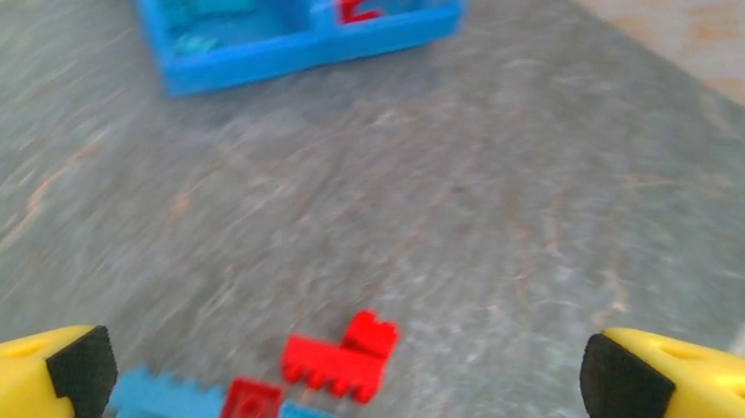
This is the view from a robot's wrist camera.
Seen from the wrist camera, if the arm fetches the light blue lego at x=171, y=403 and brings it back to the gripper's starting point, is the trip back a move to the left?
No.
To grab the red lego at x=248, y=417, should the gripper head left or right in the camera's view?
Left.
